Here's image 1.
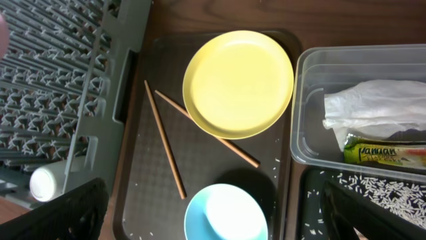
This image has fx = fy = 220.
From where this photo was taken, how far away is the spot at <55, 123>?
48.5cm

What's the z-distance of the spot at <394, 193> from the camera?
27.8cm

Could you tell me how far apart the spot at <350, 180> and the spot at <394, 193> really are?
5.0cm

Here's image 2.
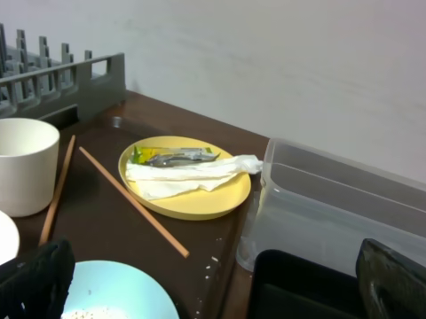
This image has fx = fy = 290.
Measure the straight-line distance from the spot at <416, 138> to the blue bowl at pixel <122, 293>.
55.6cm

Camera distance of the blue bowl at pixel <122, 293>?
24.4cm

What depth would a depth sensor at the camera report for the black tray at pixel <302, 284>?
29.0cm

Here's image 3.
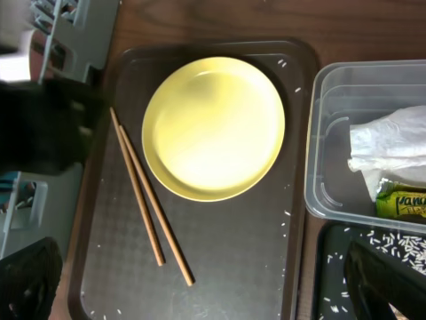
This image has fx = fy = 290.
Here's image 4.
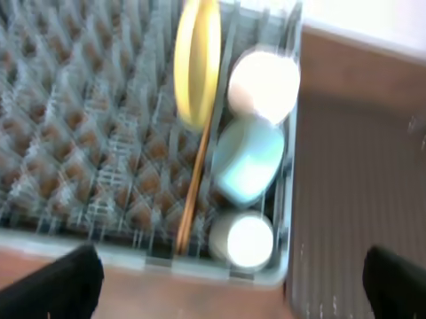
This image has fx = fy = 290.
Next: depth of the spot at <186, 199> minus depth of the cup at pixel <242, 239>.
9.5cm

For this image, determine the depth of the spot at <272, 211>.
38.3cm

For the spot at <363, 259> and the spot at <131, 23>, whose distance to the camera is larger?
the spot at <131, 23>

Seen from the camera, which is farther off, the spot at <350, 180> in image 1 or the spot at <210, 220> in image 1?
the spot at <210, 220> in image 1

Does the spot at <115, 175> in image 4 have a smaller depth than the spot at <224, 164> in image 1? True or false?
false

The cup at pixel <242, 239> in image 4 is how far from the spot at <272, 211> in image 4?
6.8cm

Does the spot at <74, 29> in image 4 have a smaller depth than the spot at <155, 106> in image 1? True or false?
false

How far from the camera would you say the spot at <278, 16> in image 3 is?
37.9cm

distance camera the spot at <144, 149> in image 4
45.7cm

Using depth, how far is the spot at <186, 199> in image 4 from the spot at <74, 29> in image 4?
36.4cm

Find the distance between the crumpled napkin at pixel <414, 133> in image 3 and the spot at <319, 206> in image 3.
11.6cm

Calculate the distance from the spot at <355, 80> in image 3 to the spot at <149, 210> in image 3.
28.9cm

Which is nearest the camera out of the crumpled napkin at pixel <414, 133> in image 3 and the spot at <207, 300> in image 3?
the crumpled napkin at pixel <414, 133> in image 3

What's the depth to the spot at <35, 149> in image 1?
49.9cm

